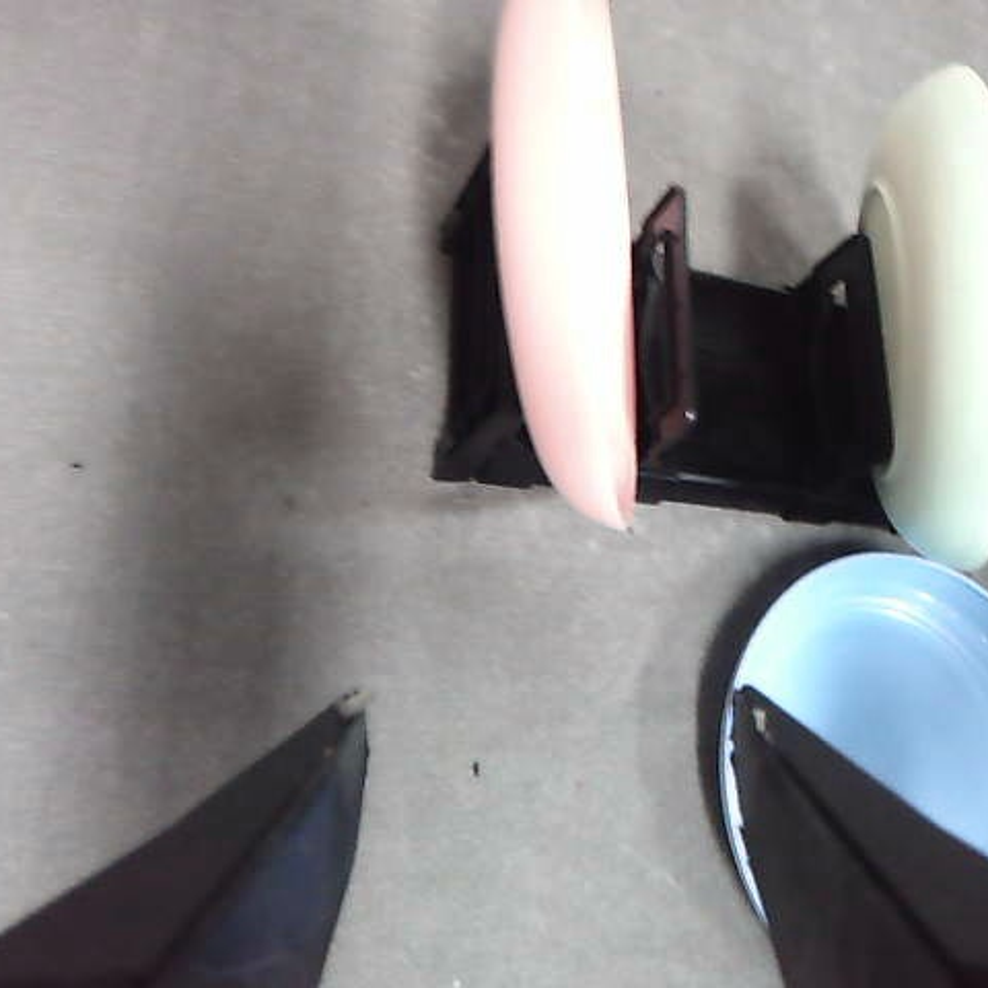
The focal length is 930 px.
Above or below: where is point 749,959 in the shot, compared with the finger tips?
below
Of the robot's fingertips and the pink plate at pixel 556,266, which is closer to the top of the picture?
the pink plate at pixel 556,266
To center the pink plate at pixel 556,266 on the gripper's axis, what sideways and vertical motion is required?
right 0.1 centimeters, up 4.1 centimeters
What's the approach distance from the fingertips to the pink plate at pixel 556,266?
14.8 centimeters
